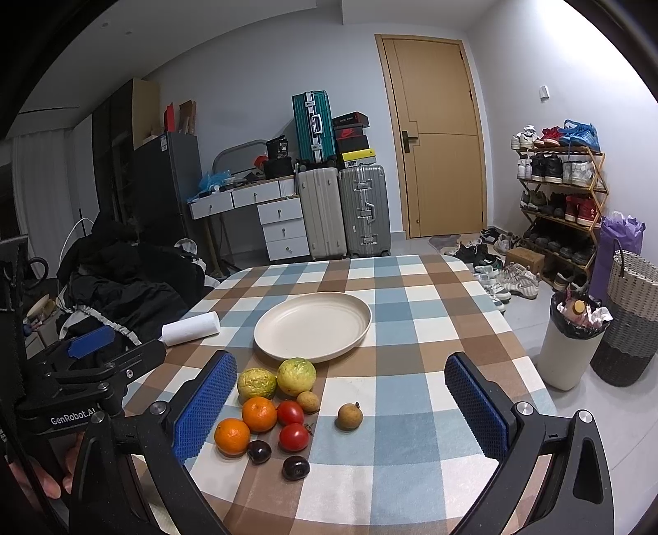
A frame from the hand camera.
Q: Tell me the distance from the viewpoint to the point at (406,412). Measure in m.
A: About 0.26 m.
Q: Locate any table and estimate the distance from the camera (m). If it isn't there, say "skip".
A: (432,350), 0.35 m
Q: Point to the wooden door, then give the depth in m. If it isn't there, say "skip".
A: (436,136), 2.16 m
